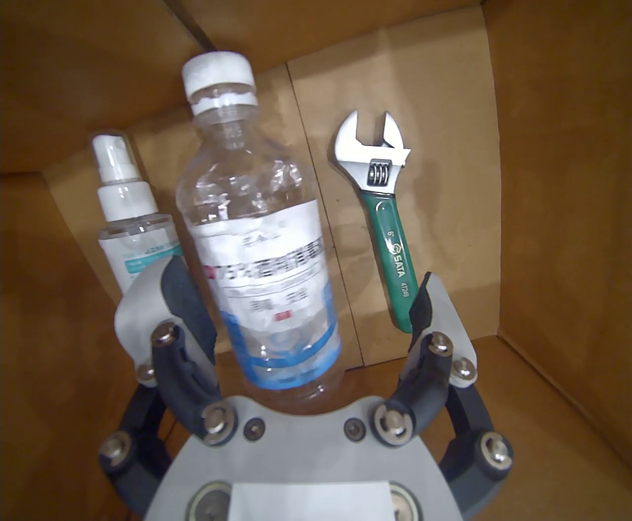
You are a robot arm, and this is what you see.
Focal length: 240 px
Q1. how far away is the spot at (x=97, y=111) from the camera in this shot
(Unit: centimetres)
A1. 10.6 cm.

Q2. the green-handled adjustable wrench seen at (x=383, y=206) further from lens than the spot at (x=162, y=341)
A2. Yes

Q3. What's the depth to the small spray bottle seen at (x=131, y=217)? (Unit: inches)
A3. I'd estimate 5.0 in.

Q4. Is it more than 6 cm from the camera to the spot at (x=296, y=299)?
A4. Yes

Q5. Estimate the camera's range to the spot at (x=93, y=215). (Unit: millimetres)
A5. 154 mm.

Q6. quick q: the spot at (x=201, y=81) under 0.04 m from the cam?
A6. No

